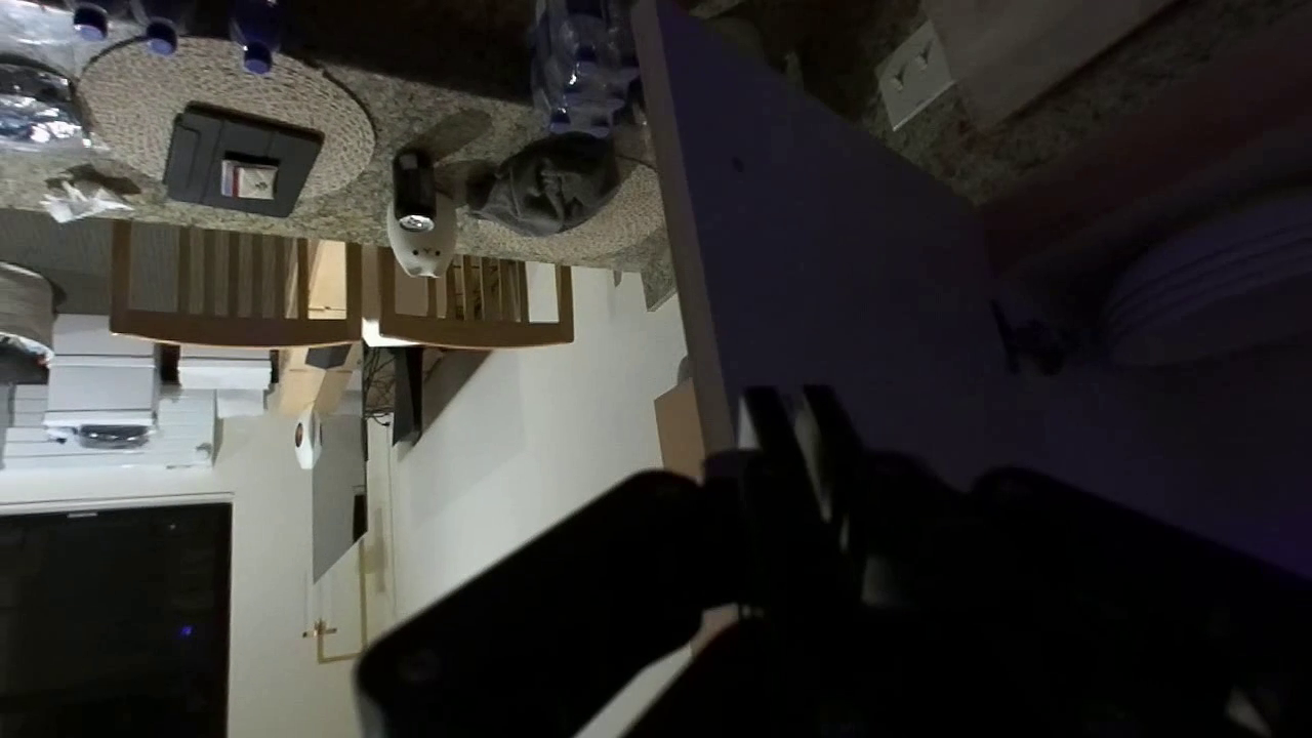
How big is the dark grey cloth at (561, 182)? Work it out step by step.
True span ≈ 27.4 cm
Endpoints: (470, 210), (617, 166)
Apparent span = √((617 - 470)² + (210 - 166)²) = 153 px
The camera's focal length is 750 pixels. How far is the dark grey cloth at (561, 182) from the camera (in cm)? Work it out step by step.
Depth = focal length × true span / apparent span = 750 × 27.4 / 153 = 134.3 cm
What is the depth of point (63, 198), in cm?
112.4
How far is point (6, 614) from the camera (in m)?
3.251
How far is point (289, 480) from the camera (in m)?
3.833
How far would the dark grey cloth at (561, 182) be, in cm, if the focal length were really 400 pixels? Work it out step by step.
Depth = focal length × true span / apparent span = 400 × 27.4 / 153 = 71.6 cm
